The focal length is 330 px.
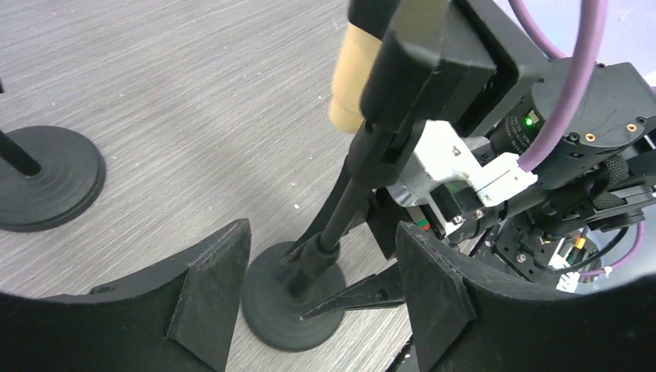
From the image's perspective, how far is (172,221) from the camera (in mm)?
351

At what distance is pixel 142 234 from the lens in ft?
1.110

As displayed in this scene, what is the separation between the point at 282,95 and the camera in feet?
1.512

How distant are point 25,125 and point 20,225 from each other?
124 millimetres

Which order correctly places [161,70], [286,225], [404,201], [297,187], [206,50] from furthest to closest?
[206,50]
[161,70]
[297,187]
[286,225]
[404,201]

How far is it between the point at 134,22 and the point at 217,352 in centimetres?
50.2

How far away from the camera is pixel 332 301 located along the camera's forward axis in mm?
239

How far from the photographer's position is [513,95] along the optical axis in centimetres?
10.2

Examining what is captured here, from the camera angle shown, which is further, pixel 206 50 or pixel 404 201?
pixel 206 50

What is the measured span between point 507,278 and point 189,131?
0.394 meters

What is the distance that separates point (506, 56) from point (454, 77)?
1.9cm

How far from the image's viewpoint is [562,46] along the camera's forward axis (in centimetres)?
59.0

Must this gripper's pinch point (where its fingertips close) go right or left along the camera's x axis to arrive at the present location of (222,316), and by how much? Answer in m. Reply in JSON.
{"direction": "left", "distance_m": 0.033}

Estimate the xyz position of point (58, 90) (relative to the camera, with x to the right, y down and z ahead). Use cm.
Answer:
(-31.4, -11.2, 38.5)

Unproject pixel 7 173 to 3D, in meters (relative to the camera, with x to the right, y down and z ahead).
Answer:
(-0.304, -0.013, 0.314)

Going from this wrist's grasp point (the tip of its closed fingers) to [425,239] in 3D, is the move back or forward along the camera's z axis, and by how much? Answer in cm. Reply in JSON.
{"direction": "back", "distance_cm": 3.3}

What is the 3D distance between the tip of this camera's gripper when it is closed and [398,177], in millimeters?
40

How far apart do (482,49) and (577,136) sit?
0.319 feet

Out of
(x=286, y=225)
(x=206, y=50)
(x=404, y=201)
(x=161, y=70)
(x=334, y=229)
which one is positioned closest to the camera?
(x=404, y=201)

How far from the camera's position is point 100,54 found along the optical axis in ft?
1.377

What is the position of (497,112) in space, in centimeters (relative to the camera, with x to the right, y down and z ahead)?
(5.5, -2.4, 10.7)

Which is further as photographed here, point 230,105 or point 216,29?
point 216,29

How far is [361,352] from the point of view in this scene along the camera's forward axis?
33.9 cm

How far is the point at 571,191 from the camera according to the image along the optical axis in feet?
0.791

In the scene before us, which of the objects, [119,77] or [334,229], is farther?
[119,77]

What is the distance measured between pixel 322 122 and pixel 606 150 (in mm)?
335

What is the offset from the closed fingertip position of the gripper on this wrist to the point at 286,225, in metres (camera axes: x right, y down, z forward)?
(-0.044, 0.026, 0.231)
